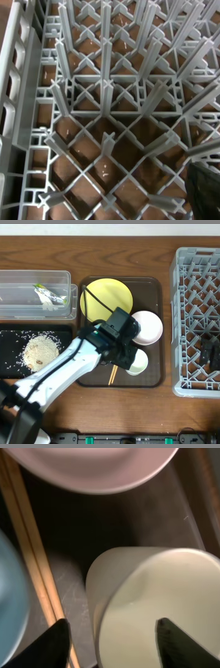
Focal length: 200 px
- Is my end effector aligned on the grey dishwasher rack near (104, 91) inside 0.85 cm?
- No.
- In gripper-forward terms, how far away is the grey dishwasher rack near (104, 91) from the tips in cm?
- 12.2 cm.
